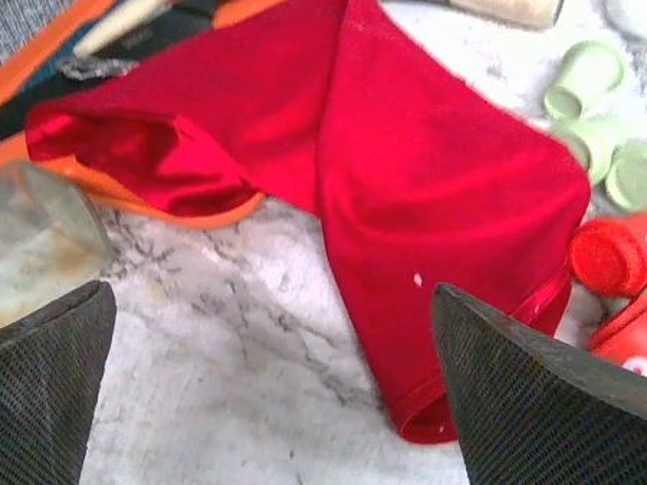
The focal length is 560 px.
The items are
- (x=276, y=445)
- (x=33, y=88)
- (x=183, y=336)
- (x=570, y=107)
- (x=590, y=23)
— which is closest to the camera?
(x=276, y=445)

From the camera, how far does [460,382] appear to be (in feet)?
0.426

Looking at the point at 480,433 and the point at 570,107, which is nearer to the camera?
the point at 480,433

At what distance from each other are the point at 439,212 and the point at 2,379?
0.217 m

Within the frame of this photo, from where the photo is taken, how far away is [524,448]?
0.098 m

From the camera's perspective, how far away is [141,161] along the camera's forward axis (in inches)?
10.94

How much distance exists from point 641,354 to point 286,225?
163mm

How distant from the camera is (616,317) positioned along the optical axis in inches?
9.11

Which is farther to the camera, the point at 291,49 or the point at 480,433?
the point at 291,49

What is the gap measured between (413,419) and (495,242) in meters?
0.095

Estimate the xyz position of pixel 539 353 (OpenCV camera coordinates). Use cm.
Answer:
(3.6, 1.9, 9.9)

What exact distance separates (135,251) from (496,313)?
0.679 feet

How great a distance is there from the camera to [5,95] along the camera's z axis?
0.357 m

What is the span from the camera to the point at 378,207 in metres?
0.275

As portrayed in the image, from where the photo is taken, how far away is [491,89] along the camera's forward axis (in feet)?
1.197

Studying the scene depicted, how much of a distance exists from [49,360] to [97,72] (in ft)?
1.010

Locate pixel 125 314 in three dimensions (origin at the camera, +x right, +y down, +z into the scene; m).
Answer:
(-0.093, 0.034, 0.258)

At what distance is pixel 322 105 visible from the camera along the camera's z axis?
1.009ft

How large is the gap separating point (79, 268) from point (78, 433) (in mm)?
161

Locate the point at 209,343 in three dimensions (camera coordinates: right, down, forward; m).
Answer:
(-0.051, 0.045, 0.249)

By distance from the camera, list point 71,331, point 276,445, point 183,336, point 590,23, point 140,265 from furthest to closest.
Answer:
point 590,23 → point 140,265 → point 183,336 → point 276,445 → point 71,331

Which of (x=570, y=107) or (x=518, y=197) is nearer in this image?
(x=518, y=197)

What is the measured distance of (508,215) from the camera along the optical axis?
0.272m
